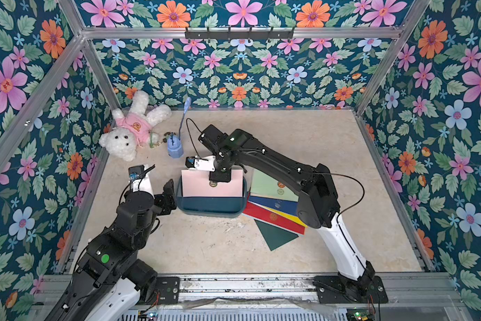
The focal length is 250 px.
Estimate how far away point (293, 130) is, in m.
1.146
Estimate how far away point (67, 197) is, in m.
0.905
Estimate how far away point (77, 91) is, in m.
0.967
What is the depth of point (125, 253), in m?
0.501
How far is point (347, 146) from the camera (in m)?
1.096
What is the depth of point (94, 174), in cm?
106.2
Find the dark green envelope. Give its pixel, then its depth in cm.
(274, 237), 85.6 cm
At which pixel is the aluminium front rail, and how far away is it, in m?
(202, 297), 0.745 m
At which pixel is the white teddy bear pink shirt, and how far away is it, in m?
(133, 130), 1.042 m
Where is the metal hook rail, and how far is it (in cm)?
(250, 34), 93.2 cm
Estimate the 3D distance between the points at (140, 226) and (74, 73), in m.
0.710
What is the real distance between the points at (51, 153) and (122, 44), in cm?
47.4
